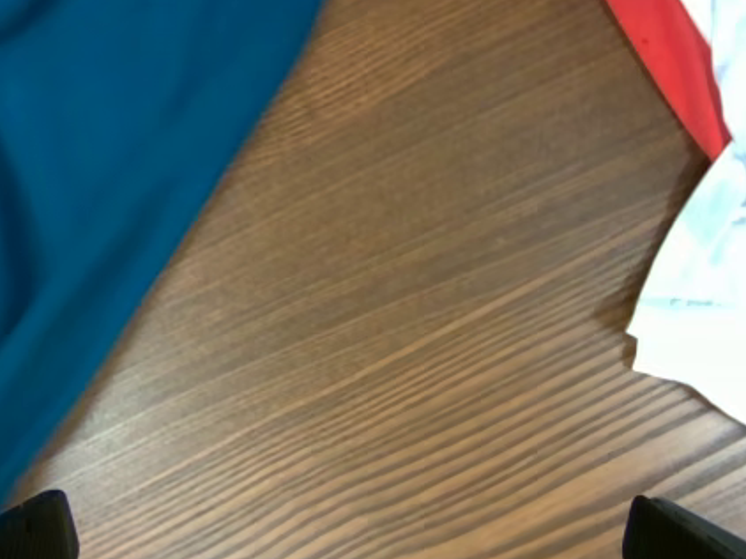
Operator: Estimate how far from the lens the blue cloth at (27, 121) is. Measure in cm. Just the number.
Robot: 30.4
Operator: Say whether the blue cloth at (27, 121) is left of the gripper. Return a boolean.
Robot: True
Operator: In its own camera frame, must the tool tip rise or drop to point straight at the blue cloth at (27, 121)?
Robot: up
